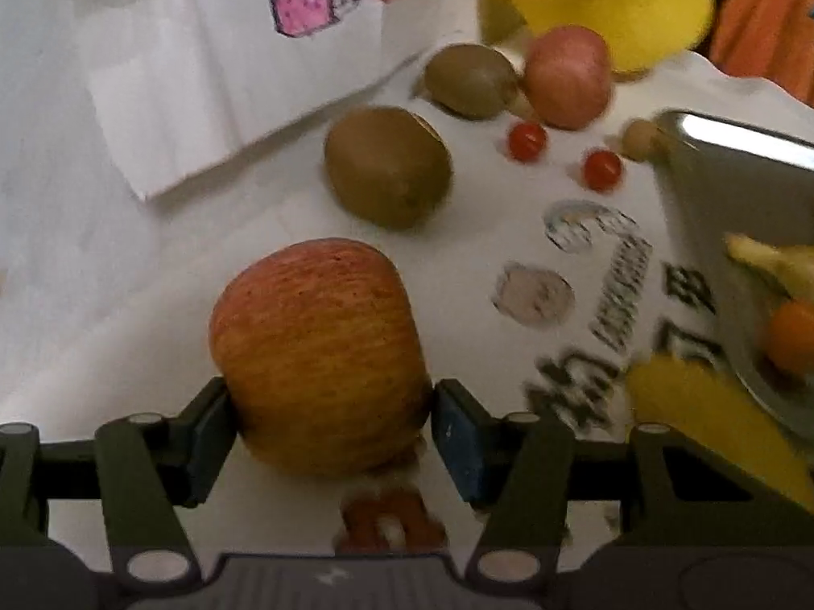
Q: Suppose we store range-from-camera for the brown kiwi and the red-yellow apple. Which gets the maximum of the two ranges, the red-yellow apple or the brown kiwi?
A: the brown kiwi
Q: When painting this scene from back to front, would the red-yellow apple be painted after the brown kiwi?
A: yes
